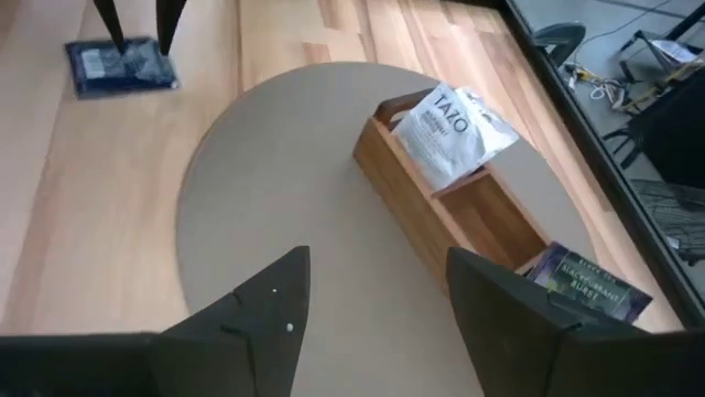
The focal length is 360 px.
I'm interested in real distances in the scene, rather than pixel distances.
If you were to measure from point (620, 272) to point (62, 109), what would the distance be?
20.15 inches

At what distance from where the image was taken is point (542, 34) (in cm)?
48.8

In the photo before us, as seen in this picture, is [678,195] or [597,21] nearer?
[678,195]

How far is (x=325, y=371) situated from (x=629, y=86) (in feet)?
9.55

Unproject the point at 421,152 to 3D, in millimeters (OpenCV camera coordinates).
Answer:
(55, -38, 279)

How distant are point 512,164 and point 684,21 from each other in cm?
341.0

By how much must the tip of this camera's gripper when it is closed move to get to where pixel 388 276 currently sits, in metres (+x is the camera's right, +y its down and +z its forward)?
(0.019, 0.039, 0.167)

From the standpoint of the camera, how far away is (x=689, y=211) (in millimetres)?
1058

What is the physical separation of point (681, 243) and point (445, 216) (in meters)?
1.19

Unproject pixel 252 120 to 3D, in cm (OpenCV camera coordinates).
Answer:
(-8.6, -7.1, 31.5)

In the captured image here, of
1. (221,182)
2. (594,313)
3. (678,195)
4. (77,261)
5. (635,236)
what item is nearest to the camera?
(594,313)

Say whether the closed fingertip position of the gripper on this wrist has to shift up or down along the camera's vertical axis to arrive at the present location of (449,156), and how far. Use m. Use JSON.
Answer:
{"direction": "up", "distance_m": 0.052}

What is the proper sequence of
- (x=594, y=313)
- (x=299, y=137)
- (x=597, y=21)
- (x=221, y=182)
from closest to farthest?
(x=594, y=313) < (x=221, y=182) < (x=299, y=137) < (x=597, y=21)

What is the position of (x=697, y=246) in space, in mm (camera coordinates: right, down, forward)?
(1013, 131, 1035)

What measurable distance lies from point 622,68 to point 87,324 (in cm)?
314.1

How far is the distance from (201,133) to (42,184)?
11.1cm

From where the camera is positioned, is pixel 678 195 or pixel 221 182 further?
pixel 678 195

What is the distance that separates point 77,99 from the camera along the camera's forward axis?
28.0cm

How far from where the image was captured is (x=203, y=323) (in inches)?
2.39

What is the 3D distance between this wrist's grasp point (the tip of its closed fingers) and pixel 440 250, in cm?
17.1

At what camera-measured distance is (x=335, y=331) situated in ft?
0.80

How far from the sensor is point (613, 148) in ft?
5.63

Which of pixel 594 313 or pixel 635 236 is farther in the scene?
pixel 635 236

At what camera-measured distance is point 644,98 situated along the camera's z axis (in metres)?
2.14

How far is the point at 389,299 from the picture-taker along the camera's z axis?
0.876ft

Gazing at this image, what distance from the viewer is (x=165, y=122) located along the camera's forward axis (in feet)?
0.95

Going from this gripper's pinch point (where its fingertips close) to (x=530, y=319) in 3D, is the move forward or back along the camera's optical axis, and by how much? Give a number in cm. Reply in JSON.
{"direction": "back", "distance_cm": 4.3}
